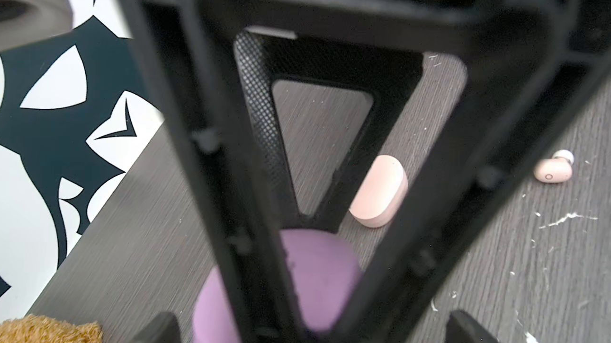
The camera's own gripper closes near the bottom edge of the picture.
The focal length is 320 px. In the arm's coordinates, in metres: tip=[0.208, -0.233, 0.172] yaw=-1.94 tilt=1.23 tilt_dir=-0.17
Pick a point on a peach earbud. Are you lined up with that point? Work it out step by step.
Peach earbud: at (554, 169)
Going straight down, the gripper lands at: (307, 332)
Error right in the image ≈ 0.115 m
Error up in the image ≈ 0.110 m
Image right, in the arm's axes = (cos(yaw), sin(yaw)) = (cos(-1.94), sin(-1.94)) = (-0.361, -0.933)
Image up, in the arm's axes = (-sin(yaw), cos(yaw)) = (0.933, -0.361)
Move = error right * image right + error up * image up = 0.115 * (-0.361, -0.933) + 0.110 * (0.933, -0.361) = (0.061, -0.147) m
Goal = tip + move = (0.208, -0.233) + (0.061, -0.147) = (0.269, -0.380) m
Length of the move = sqrt(0.061^2 + (-0.147)^2) = 0.159 m
Lined up (within 0.02 m)? 0.159 >= 0.02, so no
